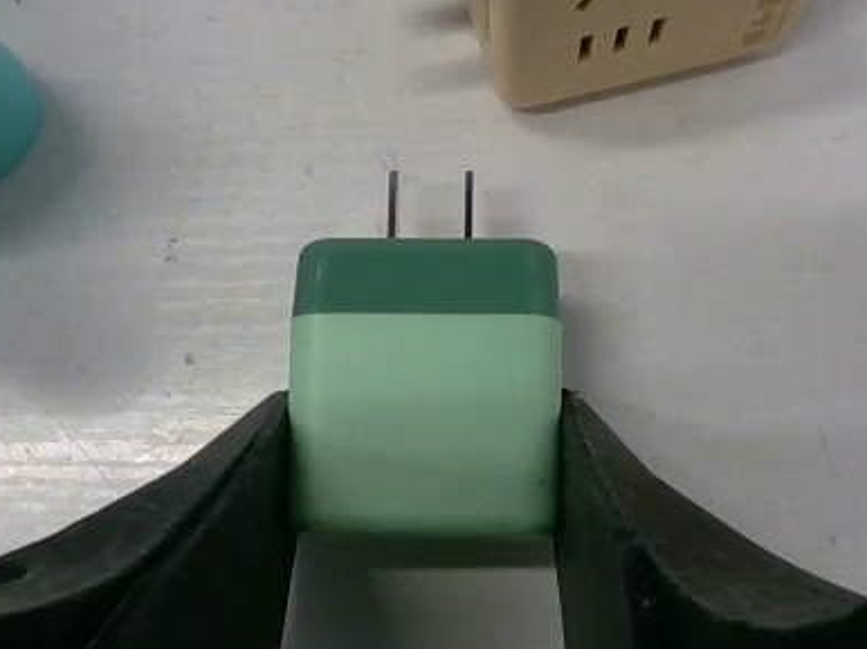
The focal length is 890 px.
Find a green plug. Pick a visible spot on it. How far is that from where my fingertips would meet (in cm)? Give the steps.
Where the fingertips would meet: at (426, 422), depth ~ 14.9 cm
Green plug: at (423, 340), depth ~ 13.0 cm
Forward = object depth - fingertip depth = 13.0 - 14.9 = -1.9 cm
Right of the fingertips ~ 0.0 cm
Down from the fingertips ~ -1.4 cm
Total distance = sqrt(forward**2 + right**2 + down**2) = sqrt((-1.9)**2 + 0.0**2 + (-1.4)**2) = 2.4 cm
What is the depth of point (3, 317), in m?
0.163
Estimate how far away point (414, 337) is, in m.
0.130
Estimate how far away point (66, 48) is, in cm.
18.0
